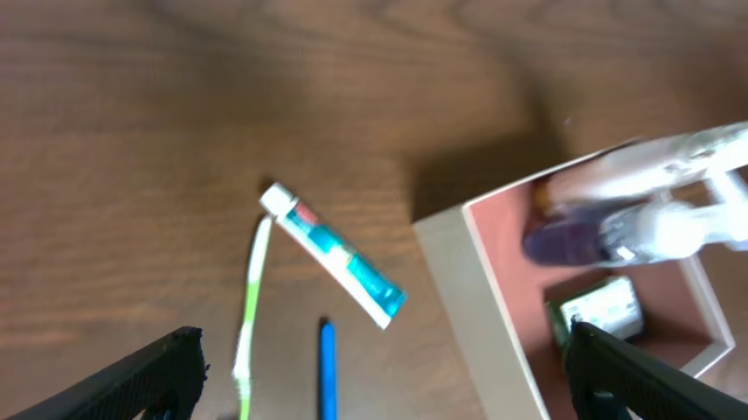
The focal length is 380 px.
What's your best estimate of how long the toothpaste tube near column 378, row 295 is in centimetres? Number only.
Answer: 14.4
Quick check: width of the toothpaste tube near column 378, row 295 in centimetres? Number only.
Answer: 2.6
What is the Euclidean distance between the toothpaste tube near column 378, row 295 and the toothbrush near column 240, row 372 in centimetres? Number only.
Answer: 11.7
